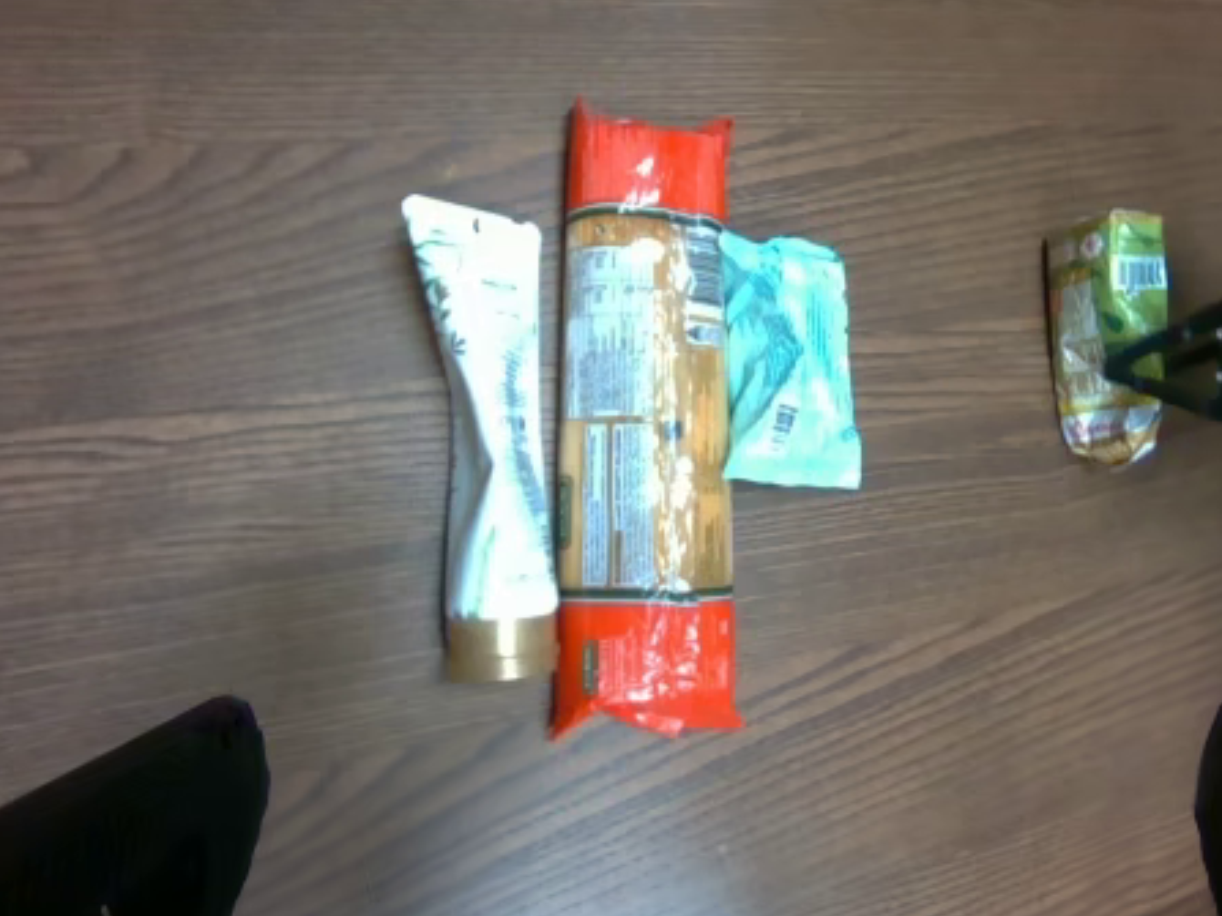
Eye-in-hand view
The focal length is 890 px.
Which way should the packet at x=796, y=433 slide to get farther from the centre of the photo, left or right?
right
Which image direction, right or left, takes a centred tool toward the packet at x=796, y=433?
right
